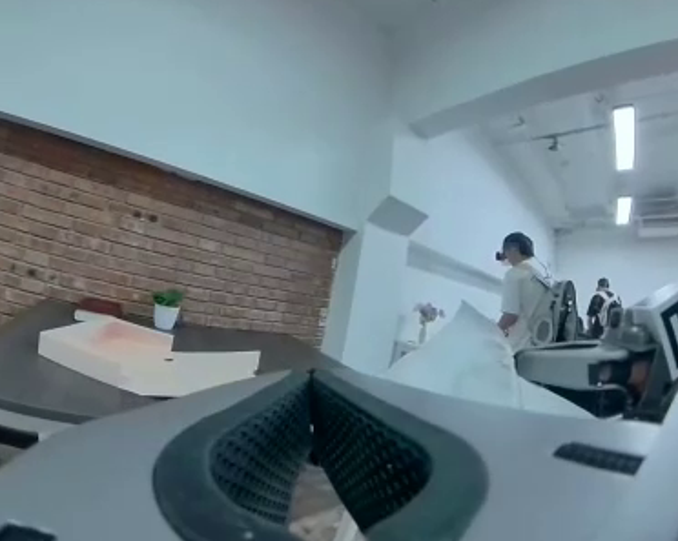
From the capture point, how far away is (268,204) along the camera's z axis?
55.48 inches

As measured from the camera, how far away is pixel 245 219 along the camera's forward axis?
52.39 inches

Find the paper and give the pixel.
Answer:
[458, 348]

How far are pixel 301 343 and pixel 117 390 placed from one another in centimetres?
95.8

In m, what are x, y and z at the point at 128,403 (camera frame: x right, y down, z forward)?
(-0.421, 0.287, 0.450)

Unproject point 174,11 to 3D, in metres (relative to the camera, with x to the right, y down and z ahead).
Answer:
(-0.768, -1.238, 0.840)

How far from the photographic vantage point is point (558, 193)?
3815 millimetres

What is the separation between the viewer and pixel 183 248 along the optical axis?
3.768 feet

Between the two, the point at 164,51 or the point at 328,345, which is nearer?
the point at 164,51

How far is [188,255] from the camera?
116.7cm

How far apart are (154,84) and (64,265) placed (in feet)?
2.850

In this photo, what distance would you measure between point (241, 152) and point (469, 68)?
136.3cm

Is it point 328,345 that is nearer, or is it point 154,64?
point 154,64

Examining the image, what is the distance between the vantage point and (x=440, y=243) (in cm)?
222.1

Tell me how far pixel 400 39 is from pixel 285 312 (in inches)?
86.28

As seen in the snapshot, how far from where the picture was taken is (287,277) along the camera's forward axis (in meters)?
1.509

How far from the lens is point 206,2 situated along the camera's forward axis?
927 mm
